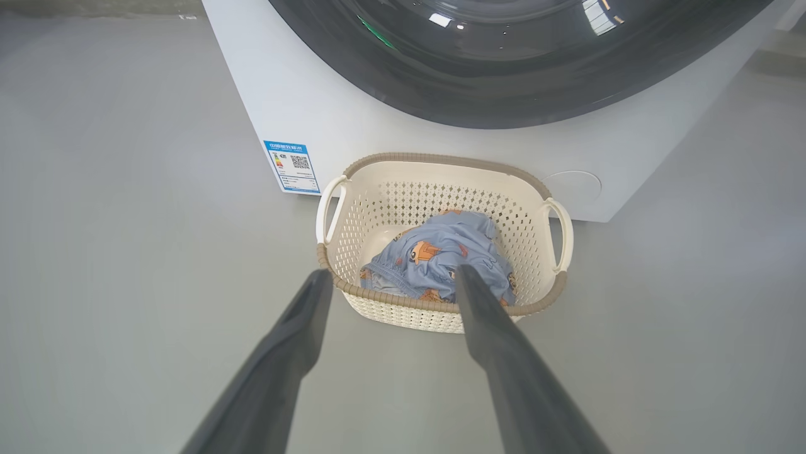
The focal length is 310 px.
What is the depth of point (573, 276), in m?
0.477
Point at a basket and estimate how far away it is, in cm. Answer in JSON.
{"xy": [401, 186], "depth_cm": 47.2}
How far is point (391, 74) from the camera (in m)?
0.312
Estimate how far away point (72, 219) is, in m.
0.518
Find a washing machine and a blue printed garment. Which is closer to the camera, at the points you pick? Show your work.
Washing machine: pixel (561, 89), depth ~ 29.8 cm
Blue printed garment: pixel (410, 272), depth ~ 38.8 cm
Compare the depths: 29.8 < 38.8
Closer to the camera: washing machine
